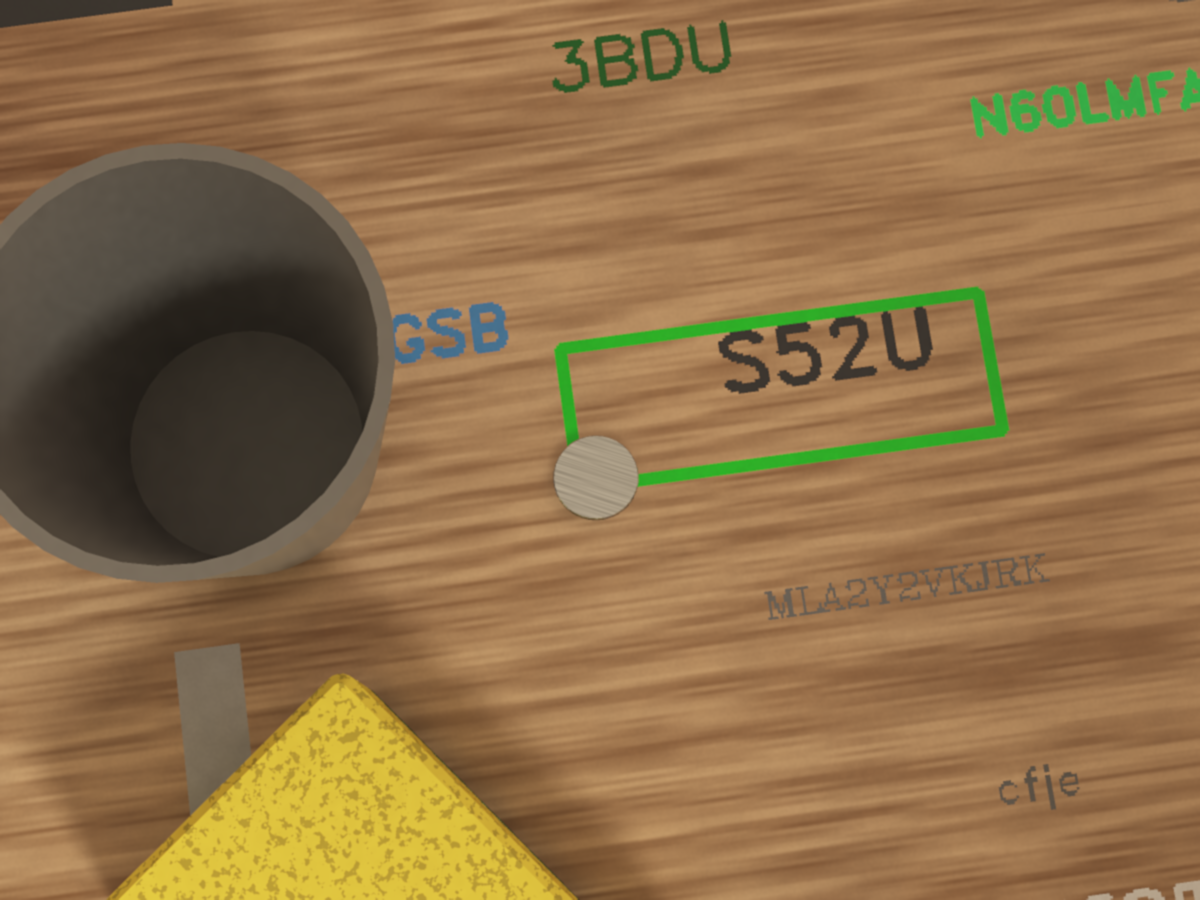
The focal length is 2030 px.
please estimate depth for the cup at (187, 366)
approximately 44.6 cm
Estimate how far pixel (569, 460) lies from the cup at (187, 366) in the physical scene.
approximately 8.6 cm
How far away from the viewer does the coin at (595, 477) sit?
approximately 44.3 cm
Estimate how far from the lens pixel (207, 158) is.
approximately 37.2 cm
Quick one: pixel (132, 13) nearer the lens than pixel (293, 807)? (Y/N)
N
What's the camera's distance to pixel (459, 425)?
approximately 44.8 cm
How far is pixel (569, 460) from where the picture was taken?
approximately 44.4 cm
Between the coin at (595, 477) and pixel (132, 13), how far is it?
approximately 15.2 cm
